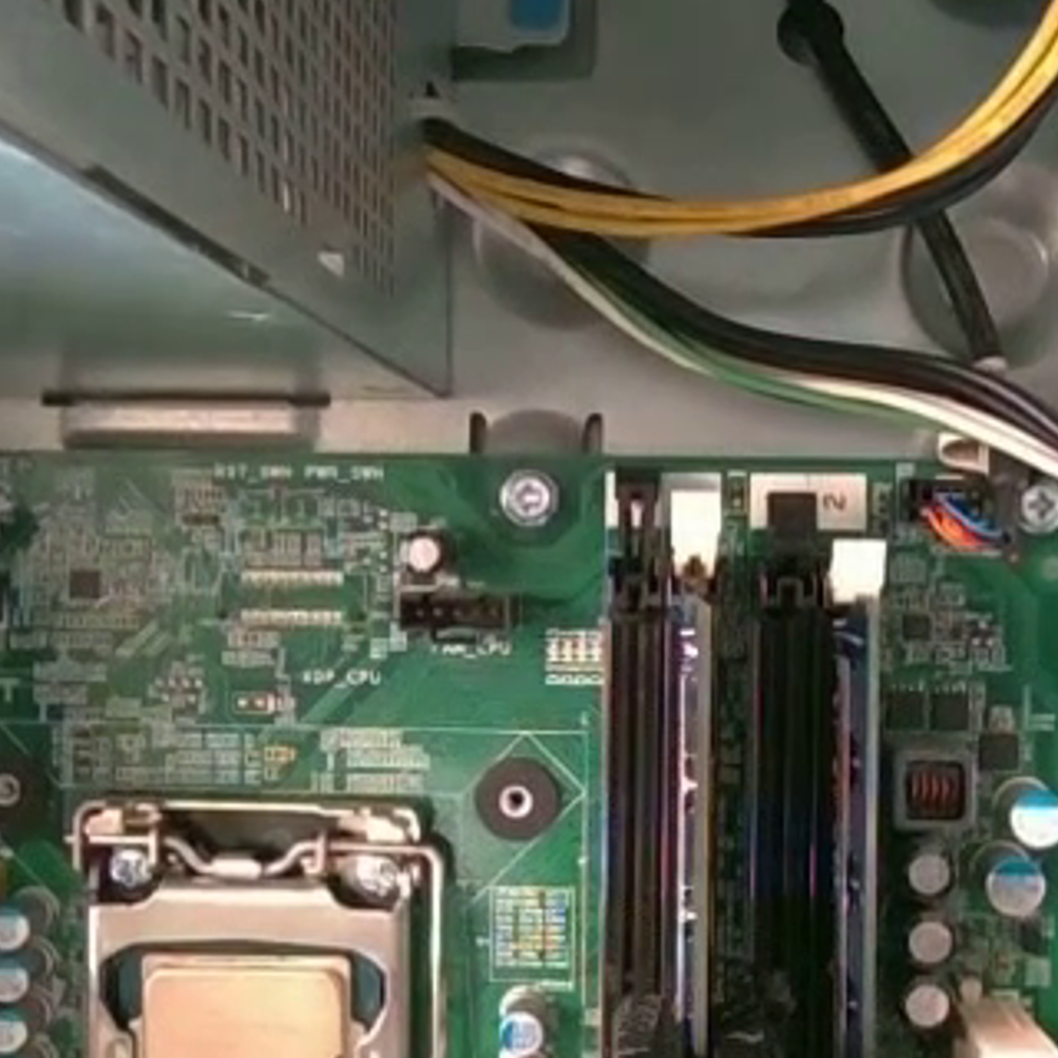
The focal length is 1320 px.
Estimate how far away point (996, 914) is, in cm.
17.9
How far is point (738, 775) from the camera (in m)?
0.17
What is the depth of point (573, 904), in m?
0.19
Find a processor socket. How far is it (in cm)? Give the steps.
Position in the image: (262, 953)
Endpoints: (87, 1028), (440, 1015)
Apparent span = sqrt((440 - 87)^2 + (1028 - 1015)^2) = 353 px
Real span ≈ 5.0 cm
Depth = focal length * real span / apparent span = 1320 * 5.0 / 353 = 18.7 cm
